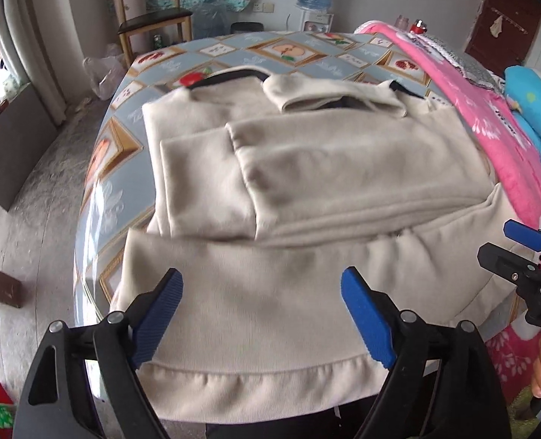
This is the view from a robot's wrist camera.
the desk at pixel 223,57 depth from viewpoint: 34.4cm
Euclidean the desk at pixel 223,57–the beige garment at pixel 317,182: 32.9cm
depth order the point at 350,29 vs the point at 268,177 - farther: The point at 350,29
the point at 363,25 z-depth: 57.8cm
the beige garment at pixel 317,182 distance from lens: 19.1cm
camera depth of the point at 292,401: 11.0cm
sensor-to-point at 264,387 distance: 11.4cm
